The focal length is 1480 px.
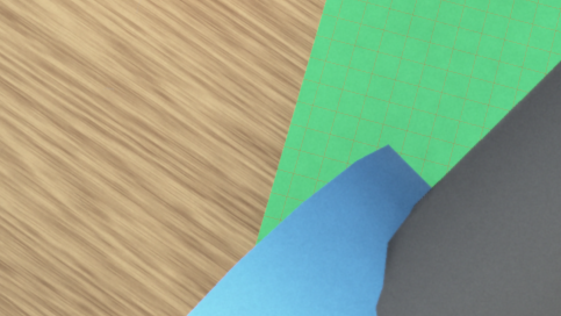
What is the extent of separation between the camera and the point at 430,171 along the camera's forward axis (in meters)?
0.765

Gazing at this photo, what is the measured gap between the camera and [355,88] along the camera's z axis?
77.6 cm

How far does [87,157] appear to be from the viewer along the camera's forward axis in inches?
30.17

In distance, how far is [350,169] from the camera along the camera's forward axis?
0.277 m

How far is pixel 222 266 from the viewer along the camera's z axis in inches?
29.61

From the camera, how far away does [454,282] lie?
250 millimetres

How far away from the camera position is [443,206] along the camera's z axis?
25.8 cm

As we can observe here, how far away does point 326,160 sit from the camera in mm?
765

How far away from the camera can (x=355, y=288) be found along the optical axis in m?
0.265
